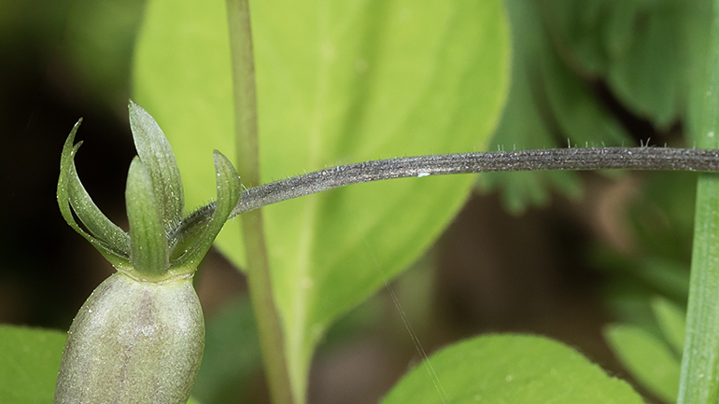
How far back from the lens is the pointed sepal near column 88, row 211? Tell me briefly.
Depth: 9.3 centimetres.
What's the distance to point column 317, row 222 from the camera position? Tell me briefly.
I'd say 13.8 centimetres.
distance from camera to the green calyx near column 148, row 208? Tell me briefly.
Looks like 8.9 centimetres.
